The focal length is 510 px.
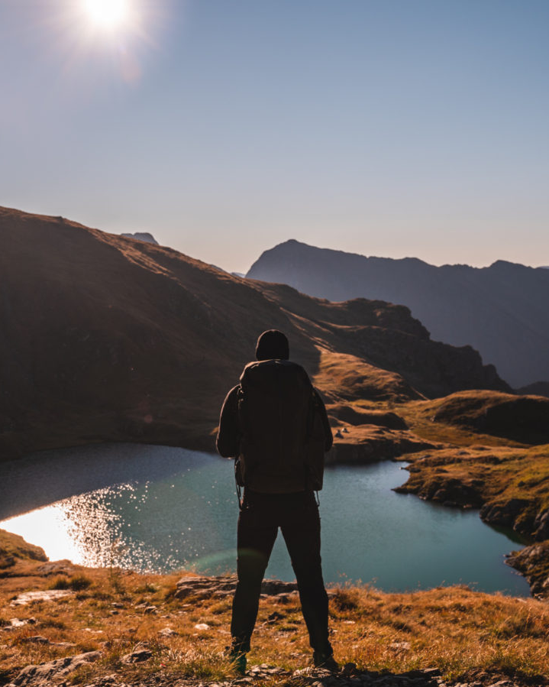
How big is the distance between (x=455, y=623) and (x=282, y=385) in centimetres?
949

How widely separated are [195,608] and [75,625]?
3817 millimetres

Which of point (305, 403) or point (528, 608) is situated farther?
point (528, 608)

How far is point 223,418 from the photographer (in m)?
7.43

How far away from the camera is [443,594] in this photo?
17215mm

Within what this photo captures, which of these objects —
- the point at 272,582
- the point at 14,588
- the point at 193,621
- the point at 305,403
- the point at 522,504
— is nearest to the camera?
the point at 305,403

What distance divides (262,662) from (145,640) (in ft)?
9.68

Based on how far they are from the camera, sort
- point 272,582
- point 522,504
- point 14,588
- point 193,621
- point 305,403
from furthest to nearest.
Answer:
point 522,504 > point 14,588 > point 272,582 > point 193,621 > point 305,403

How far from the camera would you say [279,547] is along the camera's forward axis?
144ft

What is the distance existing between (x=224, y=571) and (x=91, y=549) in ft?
48.1

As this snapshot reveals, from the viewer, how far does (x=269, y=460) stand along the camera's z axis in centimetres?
680

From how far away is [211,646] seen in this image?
25.2 feet

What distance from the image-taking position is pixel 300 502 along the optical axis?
6.91 m

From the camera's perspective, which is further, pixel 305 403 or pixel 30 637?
pixel 30 637

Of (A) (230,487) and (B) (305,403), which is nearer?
(B) (305,403)

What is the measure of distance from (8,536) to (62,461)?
123ft

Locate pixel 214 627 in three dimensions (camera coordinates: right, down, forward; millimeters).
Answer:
(-1470, 7055, 12609)

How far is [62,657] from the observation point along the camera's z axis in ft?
27.4

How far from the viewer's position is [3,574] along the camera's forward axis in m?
26.9

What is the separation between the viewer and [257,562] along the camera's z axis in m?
6.98

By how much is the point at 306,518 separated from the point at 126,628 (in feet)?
26.3

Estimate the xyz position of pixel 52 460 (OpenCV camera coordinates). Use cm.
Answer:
(-3401, 1808, 7850)

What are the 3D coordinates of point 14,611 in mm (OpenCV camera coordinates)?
(-7277, 7530, 14353)
